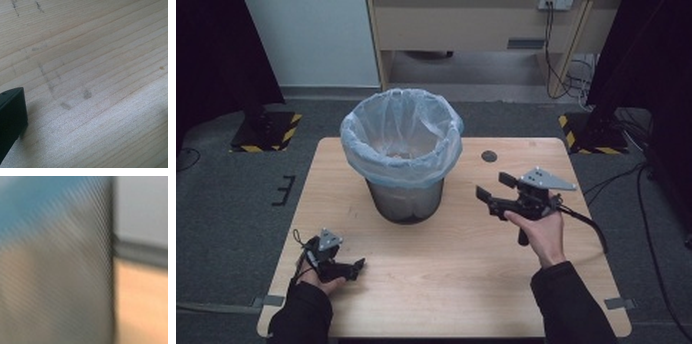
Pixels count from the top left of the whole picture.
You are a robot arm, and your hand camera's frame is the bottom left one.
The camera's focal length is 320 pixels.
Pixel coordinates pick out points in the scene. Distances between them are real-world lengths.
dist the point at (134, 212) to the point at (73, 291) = 153 centimeters
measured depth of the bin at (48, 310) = 25 centimeters
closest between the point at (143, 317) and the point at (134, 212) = The point at (143, 317)
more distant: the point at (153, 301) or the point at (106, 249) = The point at (153, 301)
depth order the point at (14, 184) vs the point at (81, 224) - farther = The point at (81, 224)
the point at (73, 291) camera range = 25 centimeters
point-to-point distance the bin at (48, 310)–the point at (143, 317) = 21 centimeters
